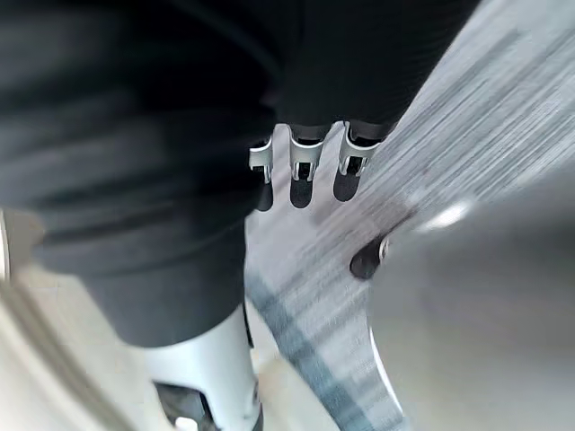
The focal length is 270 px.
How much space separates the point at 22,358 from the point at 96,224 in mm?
288

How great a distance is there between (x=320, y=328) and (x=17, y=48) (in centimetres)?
62.4

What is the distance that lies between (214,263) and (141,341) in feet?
0.085

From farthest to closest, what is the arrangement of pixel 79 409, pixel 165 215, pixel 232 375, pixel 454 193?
pixel 454 193, pixel 79 409, pixel 232 375, pixel 165 215

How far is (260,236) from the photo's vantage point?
655 millimetres

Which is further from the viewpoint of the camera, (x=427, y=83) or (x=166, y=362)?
(x=427, y=83)

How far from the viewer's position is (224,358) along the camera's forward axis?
69 millimetres

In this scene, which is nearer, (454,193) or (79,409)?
(79,409)

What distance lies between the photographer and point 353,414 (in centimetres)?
56.2

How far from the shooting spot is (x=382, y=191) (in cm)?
57.5

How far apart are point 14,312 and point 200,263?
0.311 meters

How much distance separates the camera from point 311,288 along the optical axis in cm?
60.7

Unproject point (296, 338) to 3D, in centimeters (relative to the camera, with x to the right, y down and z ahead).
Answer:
(3.7, 25.0, 61.0)

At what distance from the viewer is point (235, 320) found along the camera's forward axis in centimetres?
7.0

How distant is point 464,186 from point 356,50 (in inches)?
22.95

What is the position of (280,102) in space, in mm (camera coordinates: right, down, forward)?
(0, -31, 69)

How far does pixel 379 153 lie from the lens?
58.2 centimetres

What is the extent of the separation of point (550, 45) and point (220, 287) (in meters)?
0.767

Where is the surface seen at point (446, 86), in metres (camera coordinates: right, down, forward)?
(0.335, -0.285, 0.550)

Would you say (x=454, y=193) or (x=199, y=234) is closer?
(x=199, y=234)

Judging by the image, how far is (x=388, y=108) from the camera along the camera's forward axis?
0.264 feet

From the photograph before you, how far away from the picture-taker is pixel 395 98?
0.251ft

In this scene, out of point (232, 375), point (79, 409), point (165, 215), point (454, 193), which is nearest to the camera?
point (165, 215)
